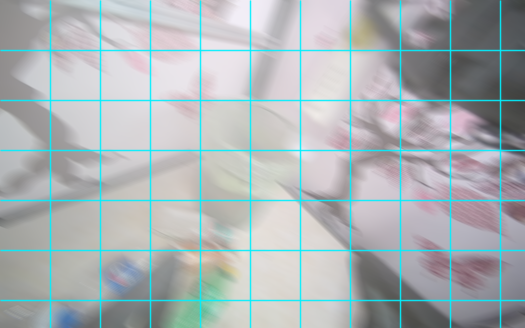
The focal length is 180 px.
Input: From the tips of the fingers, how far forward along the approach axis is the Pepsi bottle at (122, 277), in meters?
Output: roughly 0.154 meters
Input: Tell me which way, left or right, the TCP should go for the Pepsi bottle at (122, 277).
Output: left
